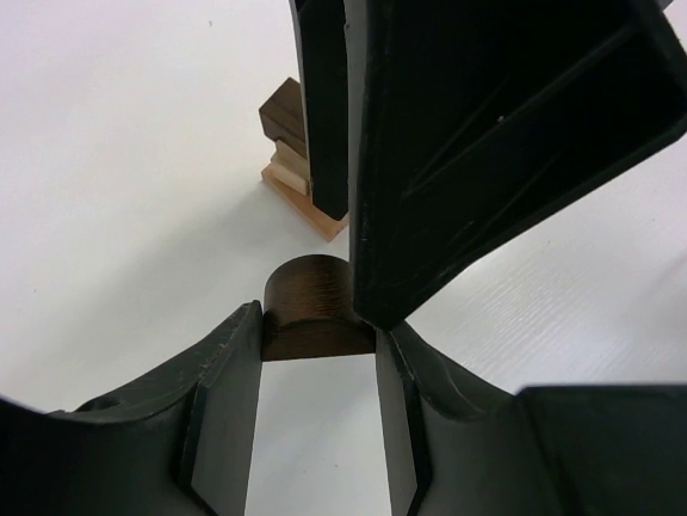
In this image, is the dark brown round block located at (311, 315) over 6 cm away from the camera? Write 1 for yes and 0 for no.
1

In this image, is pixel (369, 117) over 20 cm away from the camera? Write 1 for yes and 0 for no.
0

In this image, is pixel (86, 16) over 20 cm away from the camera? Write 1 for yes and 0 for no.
1

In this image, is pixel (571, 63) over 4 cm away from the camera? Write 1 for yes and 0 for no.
1

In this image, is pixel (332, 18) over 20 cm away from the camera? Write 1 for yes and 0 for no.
0

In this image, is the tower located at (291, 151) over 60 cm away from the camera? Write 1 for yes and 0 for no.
0

